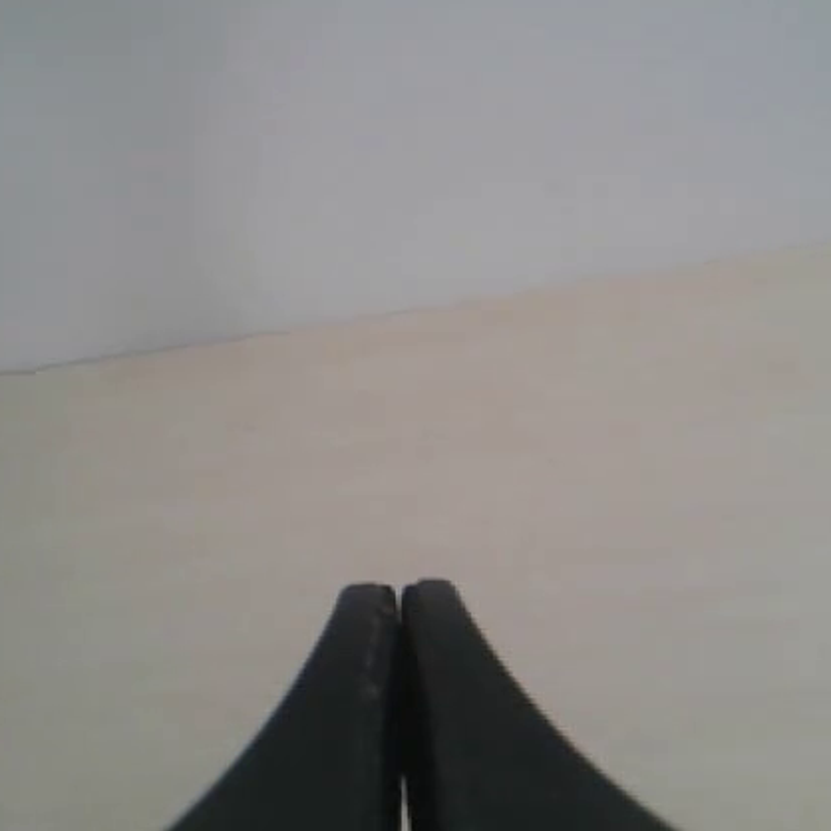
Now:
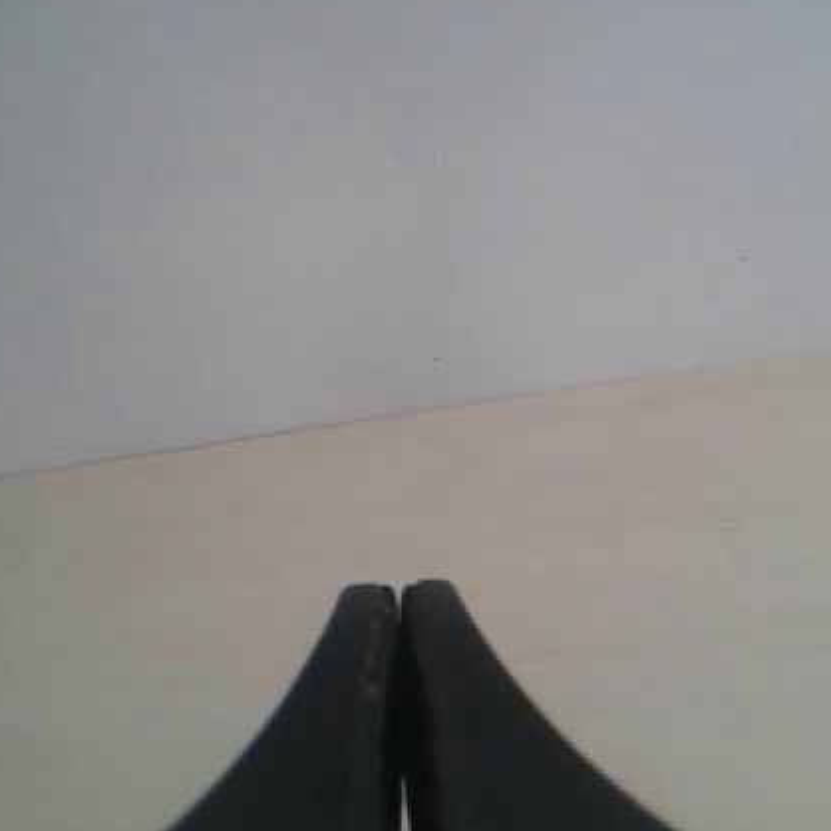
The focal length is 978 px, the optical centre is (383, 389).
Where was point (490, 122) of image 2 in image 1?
[307, 32]
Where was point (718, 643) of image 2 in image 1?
[520, 554]
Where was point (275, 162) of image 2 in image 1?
[78, 63]
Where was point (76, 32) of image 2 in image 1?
out of view
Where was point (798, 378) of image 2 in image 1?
[604, 303]
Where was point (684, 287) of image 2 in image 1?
[501, 212]
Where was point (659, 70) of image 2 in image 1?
out of view
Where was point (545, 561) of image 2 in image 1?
[361, 481]
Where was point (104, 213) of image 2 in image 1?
out of view
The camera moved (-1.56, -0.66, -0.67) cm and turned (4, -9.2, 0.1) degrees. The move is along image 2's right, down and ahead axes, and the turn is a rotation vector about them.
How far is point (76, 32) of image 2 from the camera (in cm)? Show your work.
In image 1: out of view, so can't triangulate
Estimated depth ≈ 59.1 cm
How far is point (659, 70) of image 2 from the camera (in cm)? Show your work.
In image 1: out of view, so can't triangulate
Estimated depth ≈ 57.1 cm
